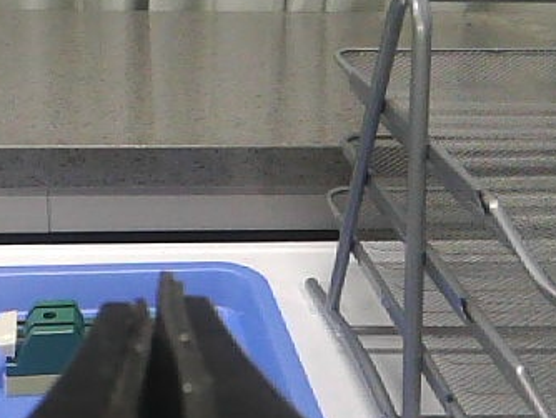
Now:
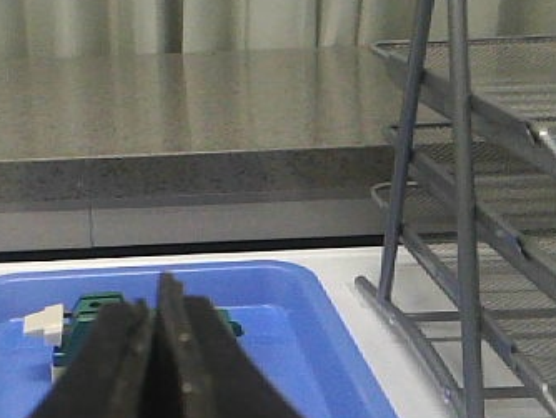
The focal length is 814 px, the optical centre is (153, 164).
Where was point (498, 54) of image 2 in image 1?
[460, 66]
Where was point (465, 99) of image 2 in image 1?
[421, 150]
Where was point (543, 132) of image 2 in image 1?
[493, 204]
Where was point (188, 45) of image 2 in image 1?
[156, 3]
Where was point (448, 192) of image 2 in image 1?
[400, 226]
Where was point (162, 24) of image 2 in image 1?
out of view
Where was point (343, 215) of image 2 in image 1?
[299, 211]
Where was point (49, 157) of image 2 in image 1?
[8, 144]
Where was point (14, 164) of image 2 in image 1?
out of view
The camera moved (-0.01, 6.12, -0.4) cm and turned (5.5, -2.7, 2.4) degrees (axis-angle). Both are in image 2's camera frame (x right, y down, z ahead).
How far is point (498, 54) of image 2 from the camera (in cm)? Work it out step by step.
Match in image 1: (460, 66)
Lens distortion: small
Corrected for the turn = (460, 66) rotated by (-5.5, 2.7, -2.4) degrees = (499, 130)
Shift in y = 130 - 54 = 76 px
Pixels from centre = 130 - 164 = -34 px
Depth = (focal length · move down - pixels from centre · move ahead) / shift = (814 · 6.12 - (-34) · (-0.4)) / 76 = (4981.68 - 13.6) / 76 = 4968.08 / 76 = 65.4 cm
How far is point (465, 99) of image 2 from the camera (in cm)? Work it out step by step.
Match in image 1: (421, 150)
Lens distortion: small
Corrected for the turn = (421, 150) rotated by (-5.5, 2.7, -2.4) degrees = (466, 216)
Shift in y = 216 - 99 = 117 px
Pixels from centre = 216 - 164 = 52 px
Depth = (focal length · move down - pixels from centre · move ahead) / shift = (814 · 6.12 - 52 · (-0.4)) / 117 = (4981.68 - (-20.8)) / 117 = 5002.48 / 117 = 42.8 cm
